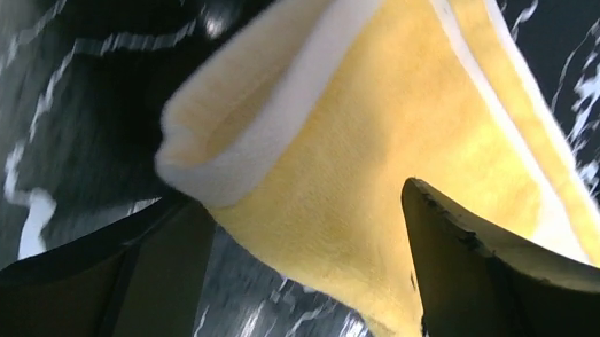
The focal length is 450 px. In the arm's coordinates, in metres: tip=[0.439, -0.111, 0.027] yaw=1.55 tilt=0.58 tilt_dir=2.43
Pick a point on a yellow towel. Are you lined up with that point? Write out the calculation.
Yellow towel: pixel (383, 75)
Going straight down, the gripper lands at: (309, 188)
Offset right in the image ≈ 0.030 m
Offset up in the image ≈ 0.034 m
Image right, in the arm's axes = (cos(yaw), sin(yaw)) = (cos(1.55), sin(1.55)) = (0.021, 1.000)
Image up, in the arm's axes = (-sin(yaw), cos(yaw)) = (-1.000, 0.021)
Move = offset right × image right + offset up × image up = 0.030 × (0.021, 1.000) + 0.034 × (-1.000, 0.021) = (-0.033, 0.031) m
Target = tip + move = (0.439, -0.111) + (-0.033, 0.031) = (0.406, -0.080) m
Length of the move = √((-0.033)² + 0.031²) = 0.045 m
Lined up (within 0.02 m)? 0.045 ≥ 0.02, so no
